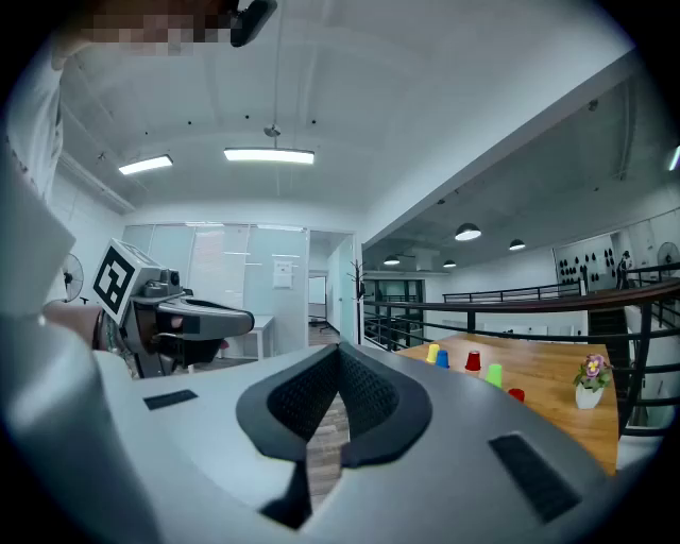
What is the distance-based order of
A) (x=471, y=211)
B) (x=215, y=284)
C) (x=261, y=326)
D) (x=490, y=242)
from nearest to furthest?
(x=261, y=326) → (x=215, y=284) → (x=471, y=211) → (x=490, y=242)

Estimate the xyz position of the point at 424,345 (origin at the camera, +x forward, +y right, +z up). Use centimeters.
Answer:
(89.0, 52.1, -49.0)

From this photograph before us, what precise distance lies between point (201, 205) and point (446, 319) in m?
8.308

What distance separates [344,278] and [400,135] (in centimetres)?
287.2

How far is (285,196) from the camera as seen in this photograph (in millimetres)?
2892

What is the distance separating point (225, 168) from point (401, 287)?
6830 millimetres

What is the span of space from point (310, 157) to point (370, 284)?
509.6cm

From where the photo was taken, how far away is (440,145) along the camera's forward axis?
1256 mm

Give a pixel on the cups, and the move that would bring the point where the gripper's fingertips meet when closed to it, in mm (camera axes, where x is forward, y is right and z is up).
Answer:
(472, 359), offset (395, 545, -325)

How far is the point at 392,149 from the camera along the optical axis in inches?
83.99

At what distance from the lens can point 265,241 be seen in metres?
2.677

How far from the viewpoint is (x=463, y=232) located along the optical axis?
8.161 ft

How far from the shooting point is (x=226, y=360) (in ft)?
6.906

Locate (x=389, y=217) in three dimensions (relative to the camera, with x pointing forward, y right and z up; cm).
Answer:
(228.5, 71.2, 75.4)

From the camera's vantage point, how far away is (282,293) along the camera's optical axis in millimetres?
2628

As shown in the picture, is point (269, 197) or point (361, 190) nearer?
point (269, 197)

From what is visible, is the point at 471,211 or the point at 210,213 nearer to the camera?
the point at 210,213

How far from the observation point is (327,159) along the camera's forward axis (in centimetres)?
266.7
